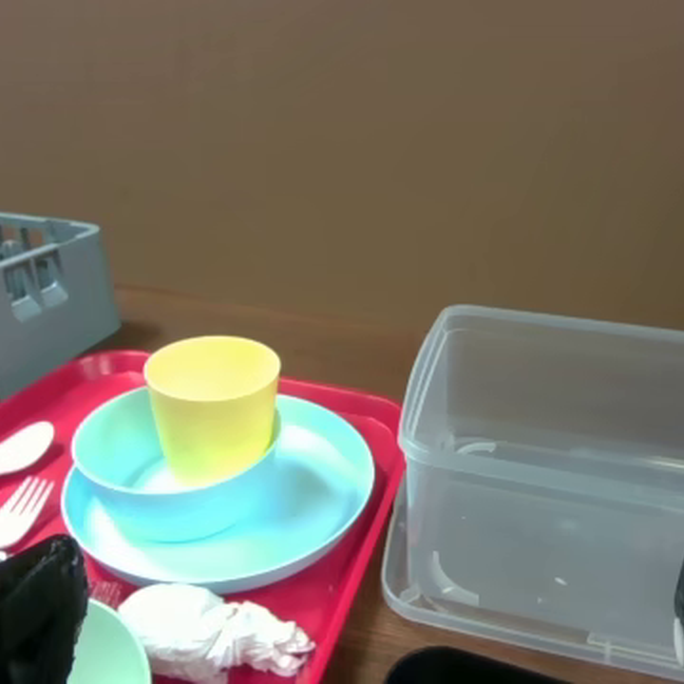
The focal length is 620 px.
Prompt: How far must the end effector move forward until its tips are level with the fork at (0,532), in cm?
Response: Approx. 19.2cm.

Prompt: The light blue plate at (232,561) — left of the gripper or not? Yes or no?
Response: Yes.

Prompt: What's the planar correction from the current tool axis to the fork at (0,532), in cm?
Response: Go 21.3cm left and 16.8cm down.

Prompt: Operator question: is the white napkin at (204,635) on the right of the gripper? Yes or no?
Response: No.

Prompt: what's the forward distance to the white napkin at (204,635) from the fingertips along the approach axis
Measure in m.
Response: Roughly 0.115m.

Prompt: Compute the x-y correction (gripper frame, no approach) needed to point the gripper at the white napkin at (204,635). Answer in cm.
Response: It's 7.7cm left and 15.5cm down.

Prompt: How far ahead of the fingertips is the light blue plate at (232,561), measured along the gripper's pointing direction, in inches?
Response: The light blue plate at (232,561) is 7.2in ahead.

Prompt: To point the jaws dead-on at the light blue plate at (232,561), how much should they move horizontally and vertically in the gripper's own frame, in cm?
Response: Move 8.2cm left and 17.7cm down.

